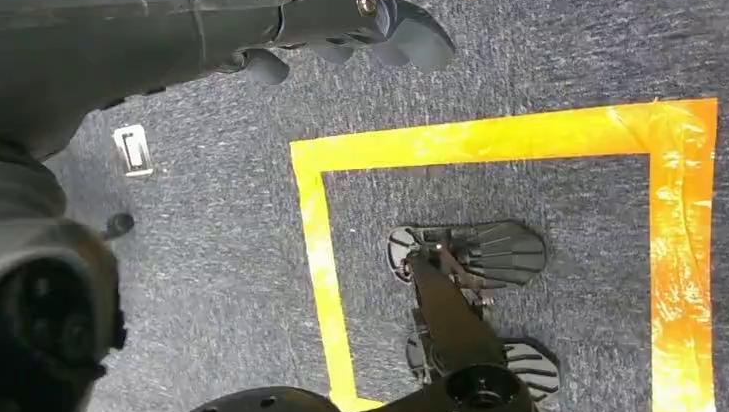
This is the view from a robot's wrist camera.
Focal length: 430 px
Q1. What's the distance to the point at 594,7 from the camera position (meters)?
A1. 0.413 m

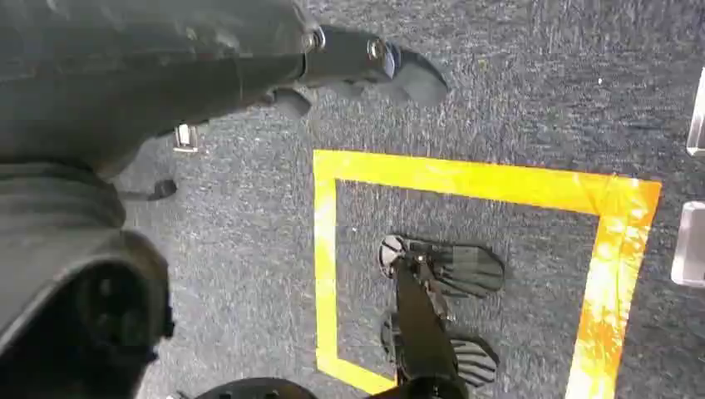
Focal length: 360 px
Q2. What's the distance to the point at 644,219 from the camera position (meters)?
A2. 0.411 m

